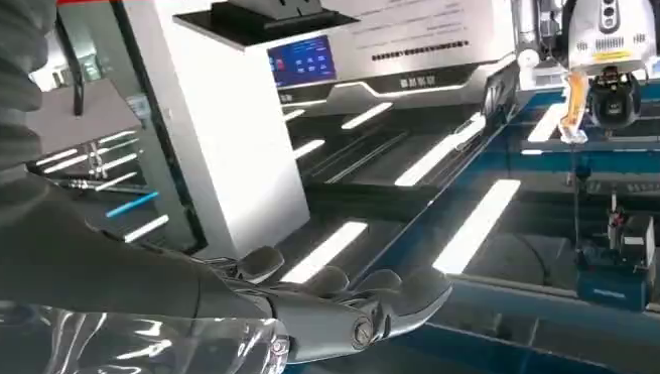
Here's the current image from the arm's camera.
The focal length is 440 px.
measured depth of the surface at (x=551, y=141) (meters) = 3.7
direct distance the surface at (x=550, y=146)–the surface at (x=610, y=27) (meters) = 2.4
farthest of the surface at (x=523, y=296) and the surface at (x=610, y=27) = surface at (x=523, y=296)
